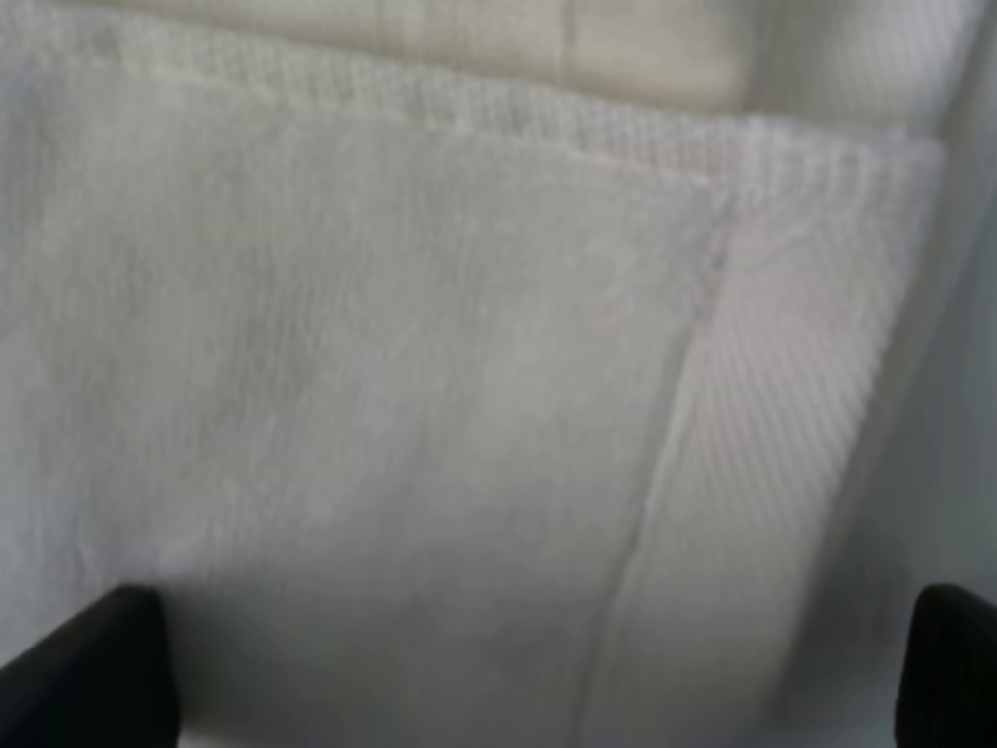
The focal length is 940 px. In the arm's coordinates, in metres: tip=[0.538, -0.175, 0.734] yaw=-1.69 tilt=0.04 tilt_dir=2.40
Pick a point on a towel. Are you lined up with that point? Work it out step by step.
Towel: at (458, 385)
Where the gripper would land: (532, 620)
Offset right in the image ≈ -0.009 m
Offset up in the image ≈ 0.031 m
Image right, in the arm's axes = (cos(yaw), sin(yaw)) = (cos(-1.69), sin(-1.69)) = (-0.119, -0.993)
Image up, in the arm's axes = (-sin(yaw), cos(yaw)) = (0.993, -0.119)
Move = offset right · image right + offset up · image up = -0.009 · (-0.119, -0.993) + 0.031 · (0.993, -0.119) = (0.032, 0.005) m
New position = tip + move = (0.538, -0.175) + (0.032, 0.005) = (0.570, -0.170) m
Distance to move = √(0.032² + 0.005²) = 0.032 m
Lined up (within 0.02 m)? 0.032 ≥ 0.02, so no
